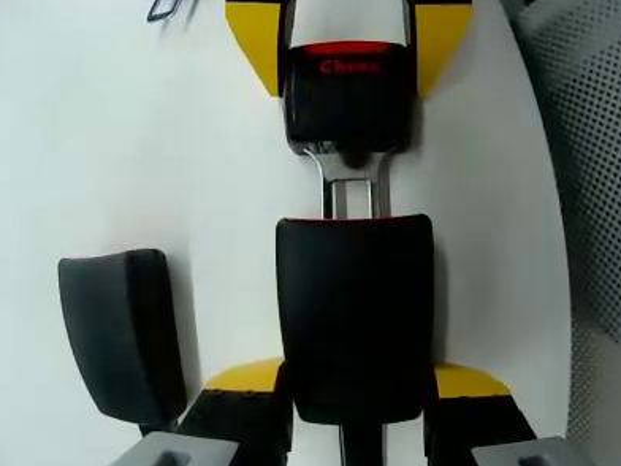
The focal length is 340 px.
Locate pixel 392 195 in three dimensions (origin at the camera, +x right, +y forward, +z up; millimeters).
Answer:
(33, 133, 15)

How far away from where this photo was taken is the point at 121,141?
15.7 cm

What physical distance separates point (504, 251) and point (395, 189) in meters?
0.054

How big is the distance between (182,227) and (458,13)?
0.142 m

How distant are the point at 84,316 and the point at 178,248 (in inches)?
2.15

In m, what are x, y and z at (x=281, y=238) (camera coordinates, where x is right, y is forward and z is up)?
(-0.009, 0.107, -0.002)

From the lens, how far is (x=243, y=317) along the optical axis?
0.137 meters

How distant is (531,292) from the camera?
0.119 metres

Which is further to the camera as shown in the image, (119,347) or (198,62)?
(198,62)

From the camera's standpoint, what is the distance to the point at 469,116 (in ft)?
0.428

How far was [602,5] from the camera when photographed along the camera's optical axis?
83 mm

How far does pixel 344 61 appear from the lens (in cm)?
11.2

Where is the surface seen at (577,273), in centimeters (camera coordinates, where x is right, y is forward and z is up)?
(14.2, 13.9, -2.6)

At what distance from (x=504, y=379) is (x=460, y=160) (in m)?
0.098

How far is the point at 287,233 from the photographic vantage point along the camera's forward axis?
10.6 centimetres

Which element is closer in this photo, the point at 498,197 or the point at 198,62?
the point at 498,197

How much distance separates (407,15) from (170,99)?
0.122 meters

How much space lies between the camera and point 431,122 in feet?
0.436

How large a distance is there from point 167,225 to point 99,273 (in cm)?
4.1

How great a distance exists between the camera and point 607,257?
0.390 ft

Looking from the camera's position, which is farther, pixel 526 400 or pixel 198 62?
pixel 198 62
